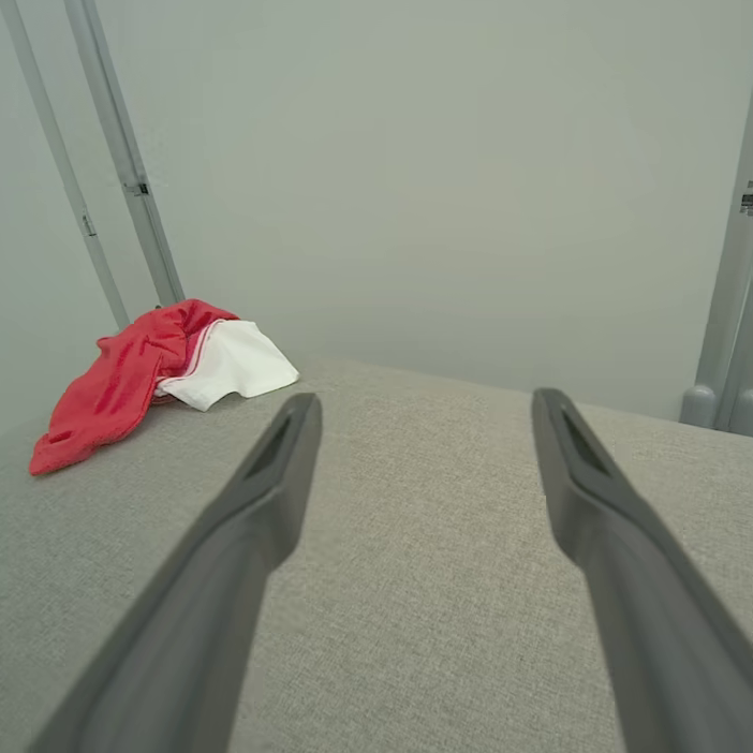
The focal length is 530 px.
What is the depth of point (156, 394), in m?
0.468
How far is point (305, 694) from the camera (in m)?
0.242
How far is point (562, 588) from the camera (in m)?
0.273
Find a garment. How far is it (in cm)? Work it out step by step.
Pixel: (148, 352)
Endpoints: (33, 473), (195, 299)
Apparent span = √((195 - 33)² + (473 - 299)²) = 238 px
Real span ≈ 23.1 cm
Depth = focal length · real span / apparent span = 530 · 23.1 / 238 = 51.4 cm
